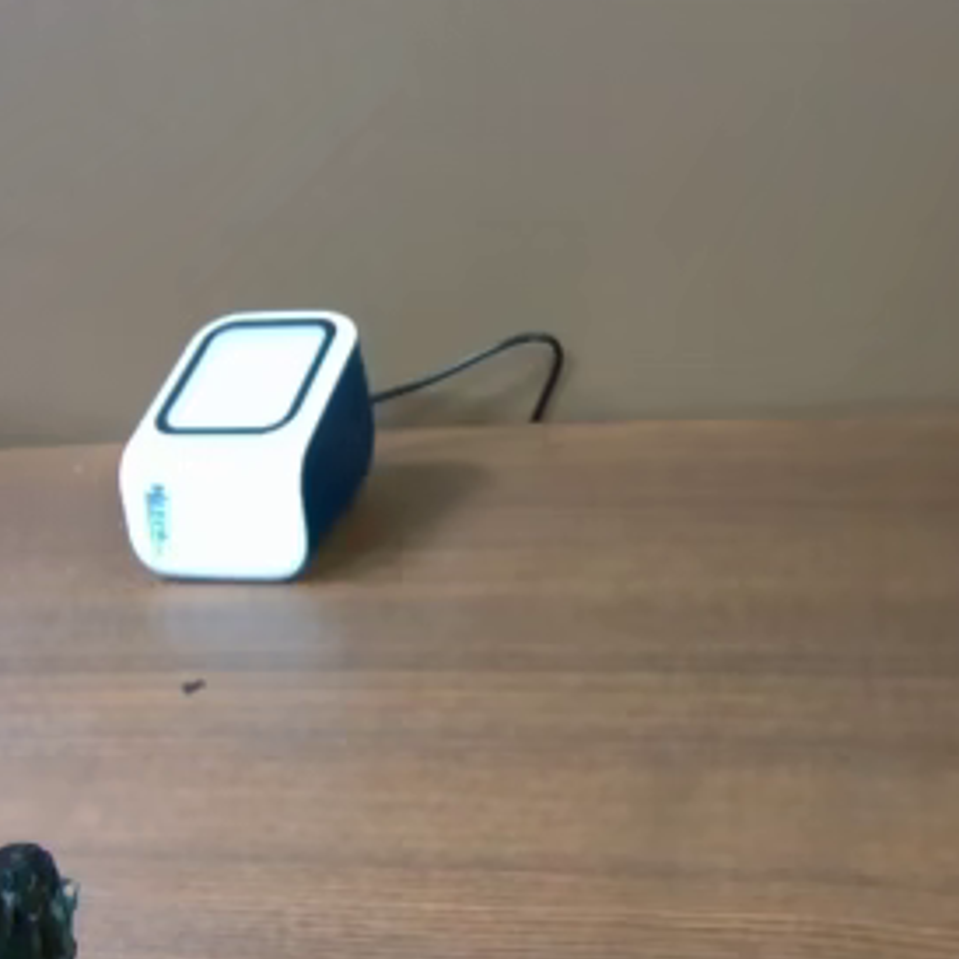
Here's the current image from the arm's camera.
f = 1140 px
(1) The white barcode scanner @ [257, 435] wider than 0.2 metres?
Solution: no
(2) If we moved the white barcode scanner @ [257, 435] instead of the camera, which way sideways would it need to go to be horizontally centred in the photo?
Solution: right
